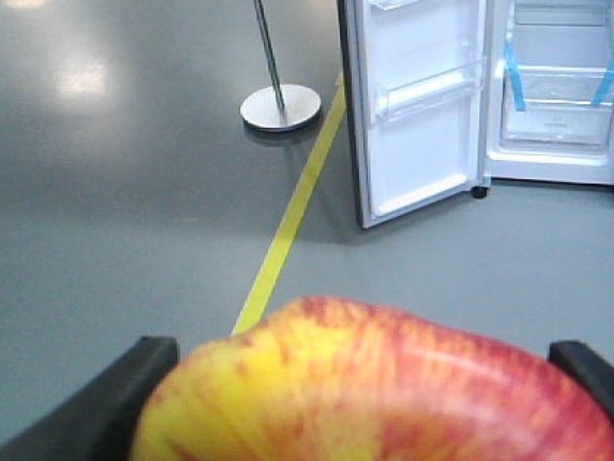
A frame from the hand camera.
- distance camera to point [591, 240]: 6 feet
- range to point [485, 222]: 6 feet
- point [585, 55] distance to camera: 7 feet
